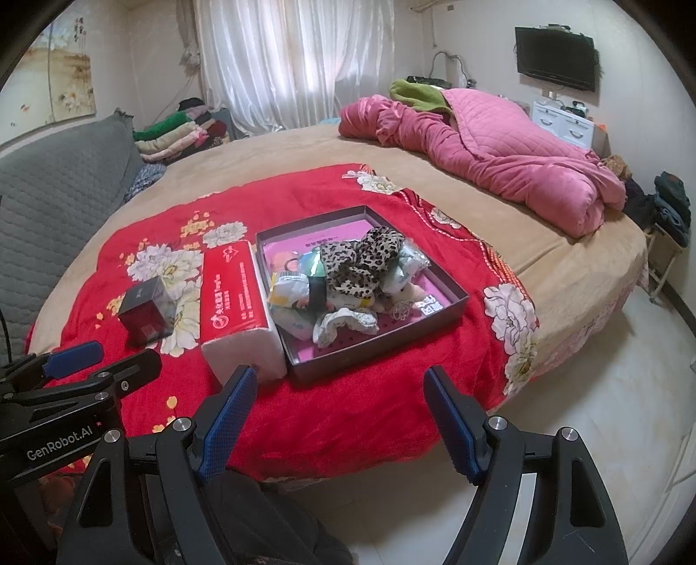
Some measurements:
(1) Which is nearer in depth, the surface at (139, 145) or the surface at (276, 352)?
1) the surface at (276, 352)
2) the surface at (139, 145)
Solution: 1
(2) Work out how much farther the surface at (402, 130) lies from the camera than the surface at (521, 339) does.
1) 47.3 inches
2) 23.3 inches
Solution: 2
(3) What's the z-distance of the surface at (260, 298) from the camera?
1) 5.1 inches
2) 10.5 inches
Solution: 2
(4) What depth would a depth sensor at the camera report for the surface at (294, 151)?
1) 41.8 inches
2) 80.2 inches
Solution: 1
(5) please estimate depth for the surface at (274, 472)
1) 6.3 inches
2) 9.7 inches
Solution: 2
(6) Estimate the true distance between the surface at (402, 130) and the surface at (139, 145).
1) 26.1 inches
2) 43.0 inches
3) 70.9 inches
Solution: 3
